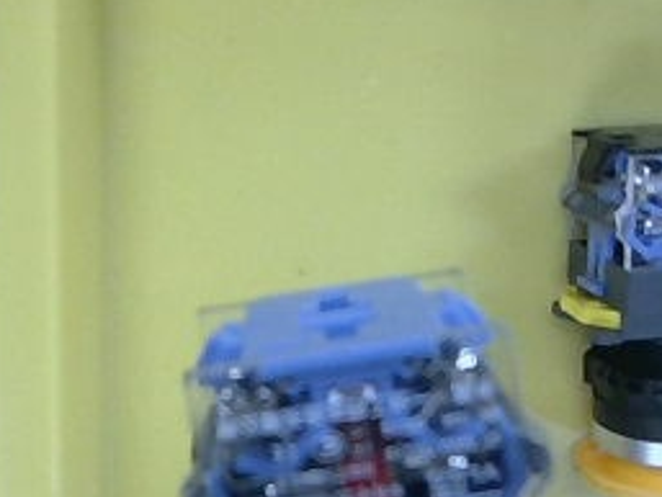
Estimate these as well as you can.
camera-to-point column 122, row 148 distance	0.241 meters
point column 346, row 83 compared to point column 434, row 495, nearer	Point column 434, row 495
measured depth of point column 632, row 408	0.248 meters
